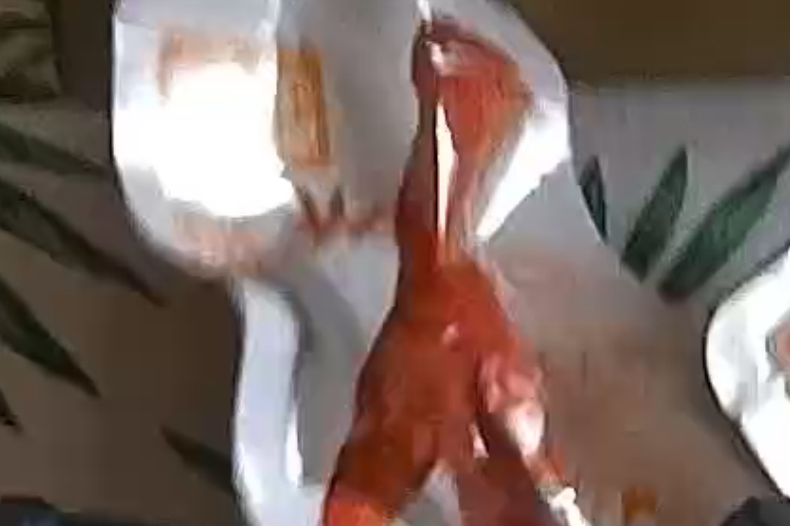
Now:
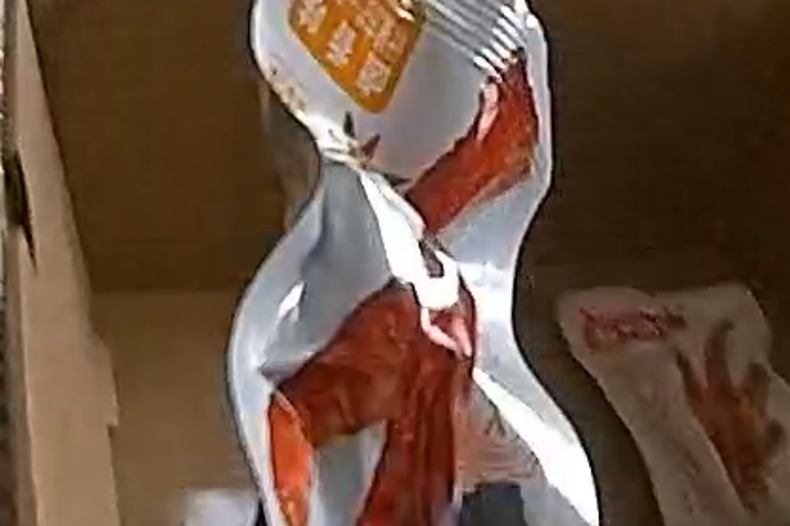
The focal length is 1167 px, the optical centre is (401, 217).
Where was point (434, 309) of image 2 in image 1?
moved
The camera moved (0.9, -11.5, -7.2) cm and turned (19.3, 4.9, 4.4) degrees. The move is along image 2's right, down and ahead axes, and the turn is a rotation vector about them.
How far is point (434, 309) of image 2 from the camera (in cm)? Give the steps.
Same point in image 1: it moved, so can't triangulate
Estimated depth ≈ 12.3 cm
